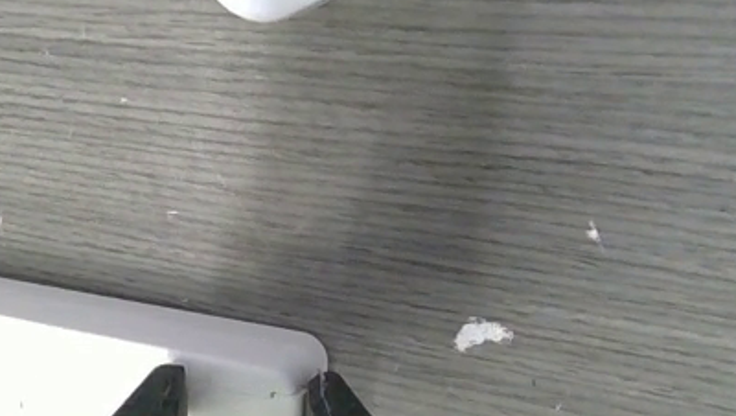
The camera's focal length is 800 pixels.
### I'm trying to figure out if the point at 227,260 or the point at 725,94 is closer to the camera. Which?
The point at 725,94.

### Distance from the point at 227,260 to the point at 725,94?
3.2in.

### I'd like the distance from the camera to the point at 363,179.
5.2in.

